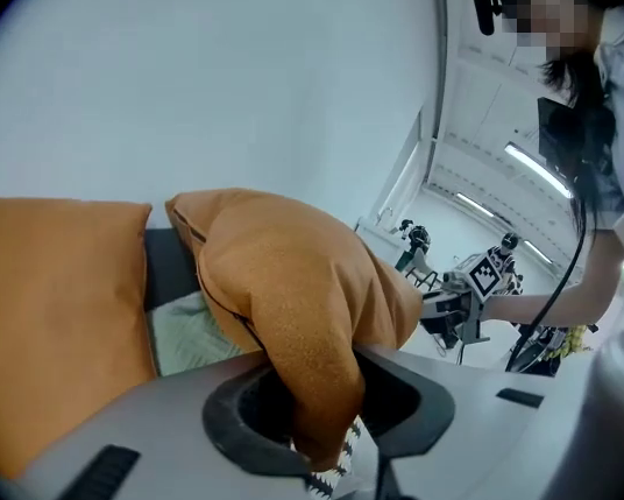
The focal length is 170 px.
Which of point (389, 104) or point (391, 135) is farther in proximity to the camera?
point (391, 135)

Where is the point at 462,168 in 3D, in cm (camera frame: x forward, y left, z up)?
(295.4, -329.5, 186.2)

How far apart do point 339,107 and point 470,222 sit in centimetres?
555.1

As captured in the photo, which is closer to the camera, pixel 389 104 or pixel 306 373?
pixel 306 373

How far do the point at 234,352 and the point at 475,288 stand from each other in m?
0.482

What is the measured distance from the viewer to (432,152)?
3.015 metres

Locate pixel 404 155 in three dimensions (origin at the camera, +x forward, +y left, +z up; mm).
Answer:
(2405, -1441, 1516)

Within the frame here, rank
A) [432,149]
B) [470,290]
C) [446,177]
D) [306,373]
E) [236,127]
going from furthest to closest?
[446,177] → [432,149] → [236,127] → [470,290] → [306,373]

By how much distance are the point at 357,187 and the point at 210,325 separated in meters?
1.166

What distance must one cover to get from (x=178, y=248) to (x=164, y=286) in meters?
0.098

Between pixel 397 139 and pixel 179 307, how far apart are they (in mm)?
1761

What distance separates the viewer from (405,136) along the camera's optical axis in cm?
142.5

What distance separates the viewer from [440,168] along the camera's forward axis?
146.08 inches

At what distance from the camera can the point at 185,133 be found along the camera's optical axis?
0.302 m

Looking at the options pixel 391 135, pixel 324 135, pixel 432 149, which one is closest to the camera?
pixel 324 135

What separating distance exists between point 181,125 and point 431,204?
19.036 ft

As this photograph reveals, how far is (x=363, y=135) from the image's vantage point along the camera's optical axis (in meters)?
0.877

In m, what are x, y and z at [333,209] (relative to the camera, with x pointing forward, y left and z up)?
(1.056, -0.130, 0.250)

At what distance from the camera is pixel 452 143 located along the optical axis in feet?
7.770

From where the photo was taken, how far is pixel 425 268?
2.182 metres

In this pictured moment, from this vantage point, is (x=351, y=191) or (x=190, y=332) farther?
(x=351, y=191)

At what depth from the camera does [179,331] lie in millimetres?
294

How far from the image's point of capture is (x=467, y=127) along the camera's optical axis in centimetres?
187.0
